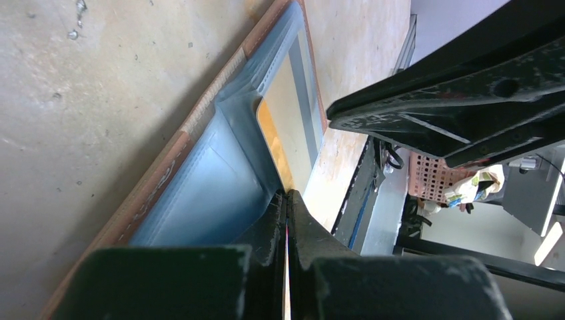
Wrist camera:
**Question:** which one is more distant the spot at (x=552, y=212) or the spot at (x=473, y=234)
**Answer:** It's the spot at (x=473, y=234).

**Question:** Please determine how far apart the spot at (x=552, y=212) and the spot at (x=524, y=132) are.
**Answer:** roughly 1.034m

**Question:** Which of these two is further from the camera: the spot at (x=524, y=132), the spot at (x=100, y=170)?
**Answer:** The spot at (x=524, y=132) lies farther out.

